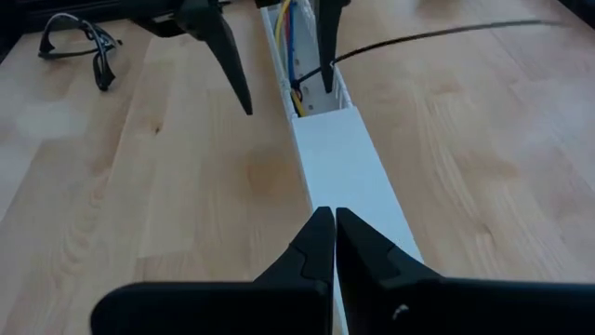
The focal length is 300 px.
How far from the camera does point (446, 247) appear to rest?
0.212 meters

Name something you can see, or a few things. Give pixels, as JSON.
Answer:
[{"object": "smooth white lid", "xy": [347, 172]}]

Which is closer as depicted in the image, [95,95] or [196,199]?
[196,199]

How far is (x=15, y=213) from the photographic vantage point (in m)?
0.263

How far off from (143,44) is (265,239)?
1.079ft

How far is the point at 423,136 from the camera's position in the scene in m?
0.268

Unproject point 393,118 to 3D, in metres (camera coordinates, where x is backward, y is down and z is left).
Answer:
(-0.283, -0.047, -0.085)

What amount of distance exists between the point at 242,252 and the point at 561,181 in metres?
0.248

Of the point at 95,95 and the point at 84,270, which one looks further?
the point at 95,95

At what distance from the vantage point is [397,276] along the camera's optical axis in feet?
0.200

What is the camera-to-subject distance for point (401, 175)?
248 mm

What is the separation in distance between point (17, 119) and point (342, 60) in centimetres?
36.6

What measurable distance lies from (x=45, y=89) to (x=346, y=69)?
35.6cm

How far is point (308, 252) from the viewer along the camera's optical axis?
0.072 metres

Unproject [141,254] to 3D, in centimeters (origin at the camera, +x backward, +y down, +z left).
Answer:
(-23.0, 6.4, 12.1)

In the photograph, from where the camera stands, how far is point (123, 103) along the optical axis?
13.09 inches

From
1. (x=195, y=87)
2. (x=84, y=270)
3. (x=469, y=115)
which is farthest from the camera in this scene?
(x=195, y=87)

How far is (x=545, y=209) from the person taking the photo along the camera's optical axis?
22.0 centimetres
